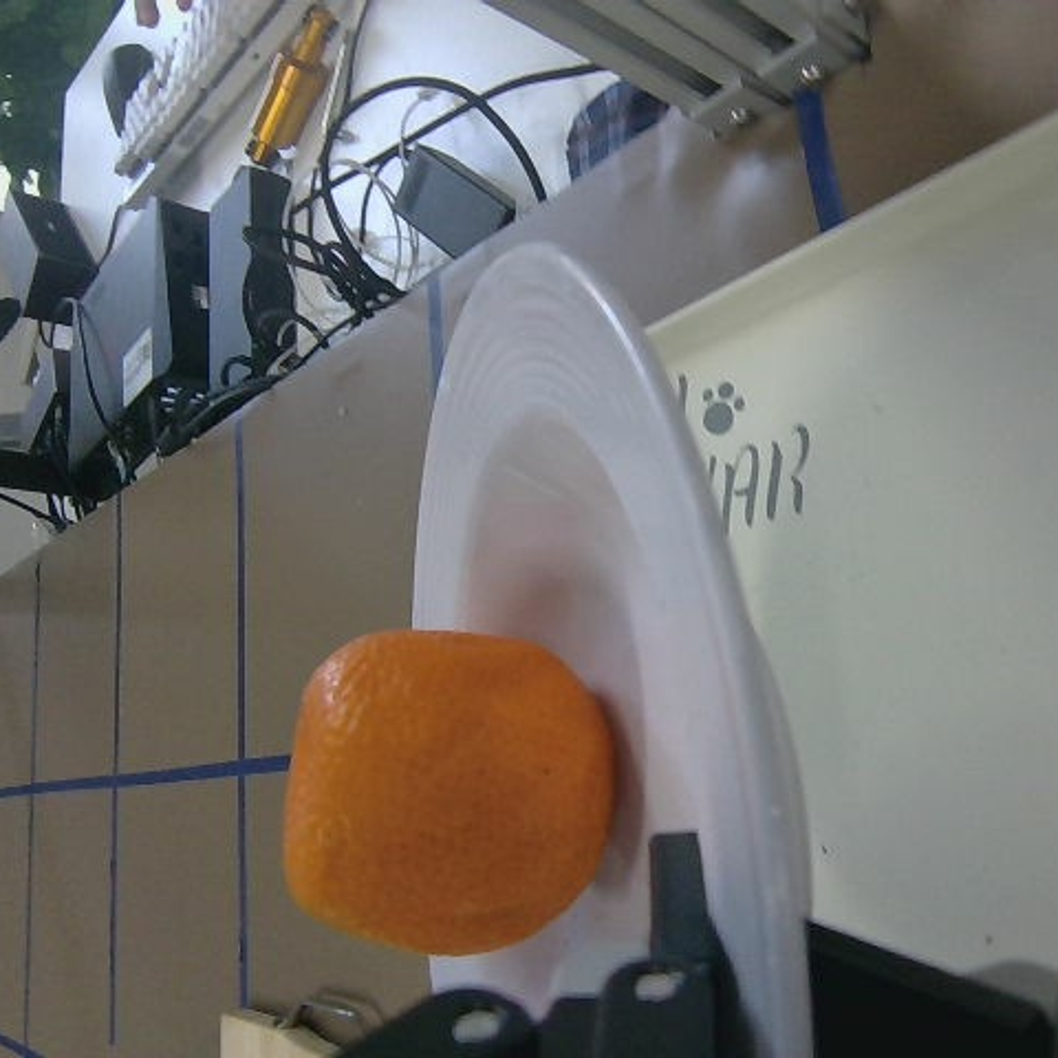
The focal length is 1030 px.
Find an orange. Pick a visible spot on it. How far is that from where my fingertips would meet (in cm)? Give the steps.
Where the fingertips would meet: pixel (710, 898), depth ≈ 16.0 cm
Orange: pixel (450, 781), depth ≈ 19.7 cm
Ahead = object depth − fingertip depth = 19.7 − 16.0 = 3.7 cm
Right of the fingertips ≈ -4.7 cm
Down from the fingertips ≈ -0.9 cm
Total distance = √(ahead² + right² + down²) = √(3.7² + (-4.7)² + (-0.9)²) = 6.0 cm
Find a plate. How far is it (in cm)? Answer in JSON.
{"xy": [569, 527], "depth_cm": 21.2}
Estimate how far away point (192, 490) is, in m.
0.746
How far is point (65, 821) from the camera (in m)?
0.903
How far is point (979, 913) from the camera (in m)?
0.292
